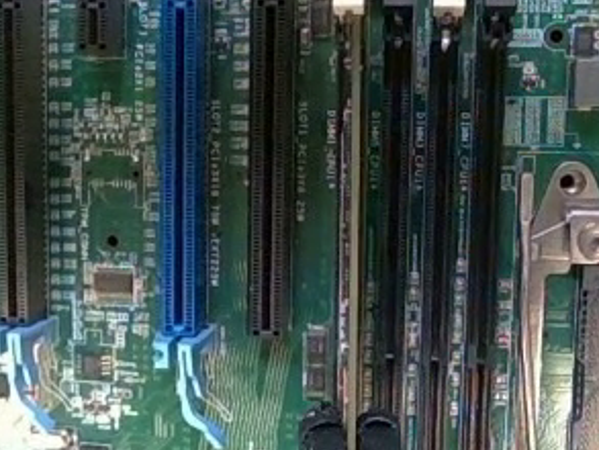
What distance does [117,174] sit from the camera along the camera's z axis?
0.20 metres

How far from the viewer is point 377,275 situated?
0.615 feet

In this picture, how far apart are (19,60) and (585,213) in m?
0.14

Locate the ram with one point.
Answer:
[350,228]

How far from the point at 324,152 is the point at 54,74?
0.226ft

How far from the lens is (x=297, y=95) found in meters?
0.19

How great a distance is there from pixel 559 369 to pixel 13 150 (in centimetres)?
13.8

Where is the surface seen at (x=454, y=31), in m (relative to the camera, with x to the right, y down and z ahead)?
(0.033, -0.042, 0.174)

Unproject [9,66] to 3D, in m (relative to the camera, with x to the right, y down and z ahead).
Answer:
(-0.068, -0.037, 0.188)

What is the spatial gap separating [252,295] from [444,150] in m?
0.06

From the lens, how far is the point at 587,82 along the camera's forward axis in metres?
0.17

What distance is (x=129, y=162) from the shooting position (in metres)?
0.19

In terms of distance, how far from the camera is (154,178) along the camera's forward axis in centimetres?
19.4

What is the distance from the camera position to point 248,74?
0.19 metres

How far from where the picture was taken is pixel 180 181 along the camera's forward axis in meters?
0.19
